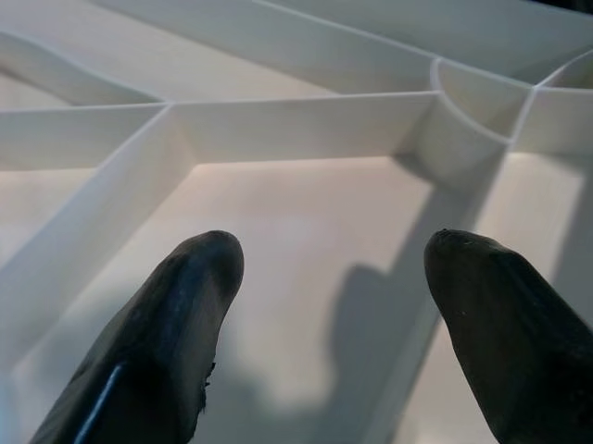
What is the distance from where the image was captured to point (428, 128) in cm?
15.1

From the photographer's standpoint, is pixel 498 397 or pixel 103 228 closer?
pixel 498 397

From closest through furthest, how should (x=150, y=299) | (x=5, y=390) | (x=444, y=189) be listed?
(x=150, y=299), (x=5, y=390), (x=444, y=189)

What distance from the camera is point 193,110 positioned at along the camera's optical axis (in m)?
0.15

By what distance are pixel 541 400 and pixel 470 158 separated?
0.10 m

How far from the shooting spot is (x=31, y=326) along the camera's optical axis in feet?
0.38

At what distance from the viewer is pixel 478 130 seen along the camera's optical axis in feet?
0.46

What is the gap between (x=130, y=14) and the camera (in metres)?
0.21

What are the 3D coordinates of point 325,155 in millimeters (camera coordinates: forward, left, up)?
(162, -11, 28)

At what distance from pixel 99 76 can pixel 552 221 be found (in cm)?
19.7

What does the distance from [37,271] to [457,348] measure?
0.12 m

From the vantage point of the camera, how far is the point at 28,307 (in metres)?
0.12

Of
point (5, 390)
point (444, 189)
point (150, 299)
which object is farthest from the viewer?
point (444, 189)

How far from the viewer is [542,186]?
0.462ft

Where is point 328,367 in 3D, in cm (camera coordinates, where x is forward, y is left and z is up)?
(10.9, -0.9, -4.3)

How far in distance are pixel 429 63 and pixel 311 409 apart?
0.463ft

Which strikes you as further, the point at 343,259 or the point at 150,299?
the point at 343,259

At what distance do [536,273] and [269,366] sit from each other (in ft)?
0.24

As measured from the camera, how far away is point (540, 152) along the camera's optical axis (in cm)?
14.7

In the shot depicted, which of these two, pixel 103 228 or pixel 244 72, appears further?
pixel 244 72

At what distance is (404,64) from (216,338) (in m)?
0.14

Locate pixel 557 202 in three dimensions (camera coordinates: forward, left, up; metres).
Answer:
(0.138, -0.095, 0.007)

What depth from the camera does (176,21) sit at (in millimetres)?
205
